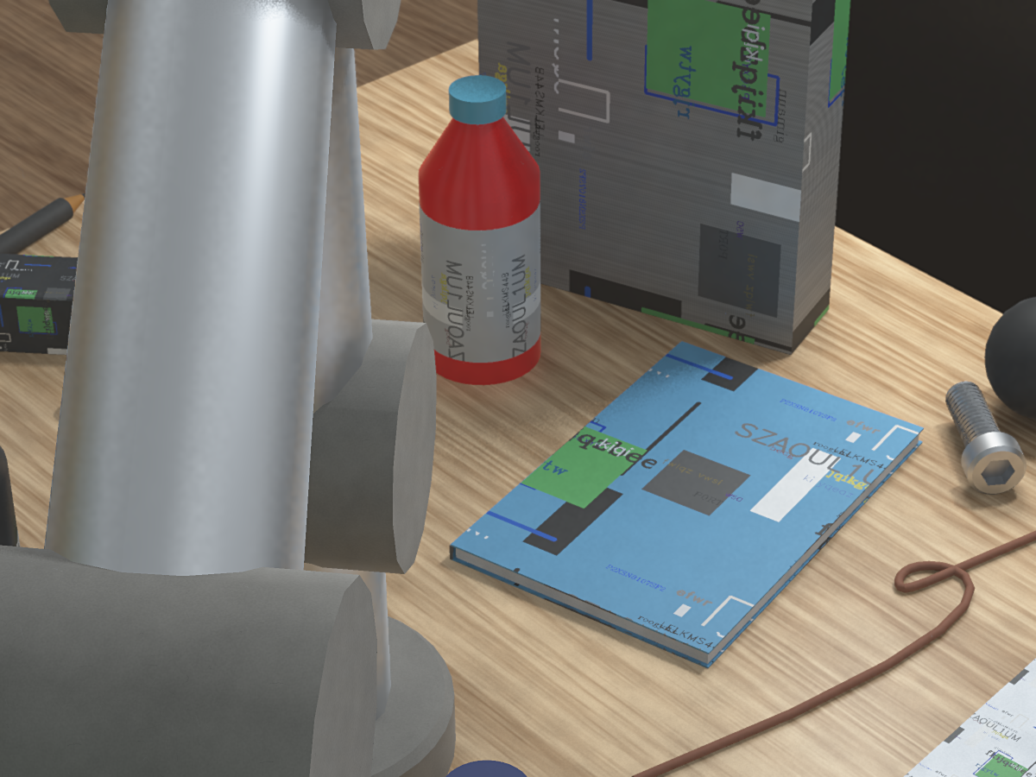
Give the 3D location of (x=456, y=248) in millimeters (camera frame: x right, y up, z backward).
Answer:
(-33, 74, -1394)

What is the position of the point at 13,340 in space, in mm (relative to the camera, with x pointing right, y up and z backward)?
(-281, 27, -1466)

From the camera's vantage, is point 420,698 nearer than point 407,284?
Yes

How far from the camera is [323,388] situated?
1.043 meters

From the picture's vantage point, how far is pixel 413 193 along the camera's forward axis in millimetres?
1612

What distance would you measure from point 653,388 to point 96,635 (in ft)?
2.310

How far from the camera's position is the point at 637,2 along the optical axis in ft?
4.564

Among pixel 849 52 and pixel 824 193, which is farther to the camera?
pixel 849 52

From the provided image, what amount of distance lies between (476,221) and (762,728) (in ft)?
1.079

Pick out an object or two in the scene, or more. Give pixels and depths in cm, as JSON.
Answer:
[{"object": "book", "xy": [689, 502], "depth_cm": 133.5}]

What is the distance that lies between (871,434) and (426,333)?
36.2 cm

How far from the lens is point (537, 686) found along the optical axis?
1235 millimetres

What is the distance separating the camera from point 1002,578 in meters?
1.298

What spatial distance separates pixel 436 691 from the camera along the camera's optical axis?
3.872ft

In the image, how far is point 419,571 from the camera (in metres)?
1.307

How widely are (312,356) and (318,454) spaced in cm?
20.4

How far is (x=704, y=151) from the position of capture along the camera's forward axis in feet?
4.657

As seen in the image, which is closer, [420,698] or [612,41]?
[420,698]
